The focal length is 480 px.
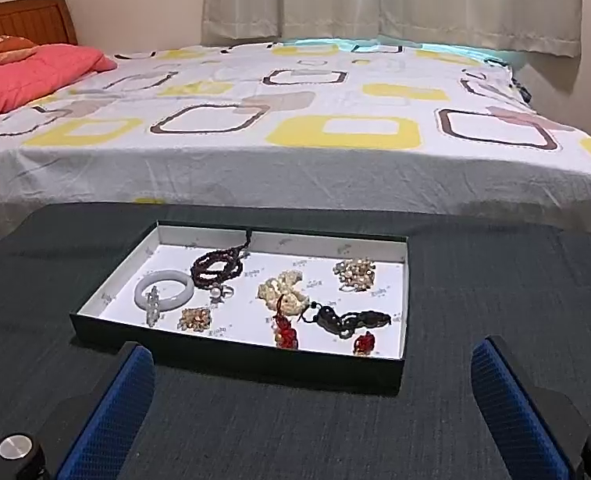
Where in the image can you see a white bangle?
(166, 288)

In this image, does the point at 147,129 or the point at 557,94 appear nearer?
the point at 147,129

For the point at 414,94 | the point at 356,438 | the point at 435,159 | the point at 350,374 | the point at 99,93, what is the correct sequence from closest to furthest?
the point at 356,438 < the point at 350,374 < the point at 435,159 < the point at 414,94 < the point at 99,93

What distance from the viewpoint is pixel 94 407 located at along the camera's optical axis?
8.6cm

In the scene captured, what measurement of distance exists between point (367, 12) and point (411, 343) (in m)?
1.717

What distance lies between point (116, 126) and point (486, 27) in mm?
1515

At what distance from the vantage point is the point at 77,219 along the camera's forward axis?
73.6cm

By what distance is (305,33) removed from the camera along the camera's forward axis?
1.906m

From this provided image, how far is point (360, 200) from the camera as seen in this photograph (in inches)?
28.33

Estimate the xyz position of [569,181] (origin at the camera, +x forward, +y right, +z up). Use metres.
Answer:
(0.643, 0.417, 0.087)

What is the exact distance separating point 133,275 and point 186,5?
1.883 metres

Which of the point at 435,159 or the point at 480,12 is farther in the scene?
the point at 480,12

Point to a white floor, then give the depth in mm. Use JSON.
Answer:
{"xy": [236, 320], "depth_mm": 480}

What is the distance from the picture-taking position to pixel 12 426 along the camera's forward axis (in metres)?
0.350

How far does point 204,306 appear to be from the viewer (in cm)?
50.3

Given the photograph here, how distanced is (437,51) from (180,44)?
1.192m

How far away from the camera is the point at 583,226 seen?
656 mm

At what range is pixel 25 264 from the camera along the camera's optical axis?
58.9cm

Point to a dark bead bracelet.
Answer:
(218, 264)

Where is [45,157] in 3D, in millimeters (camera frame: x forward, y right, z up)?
(839, -491, 158)
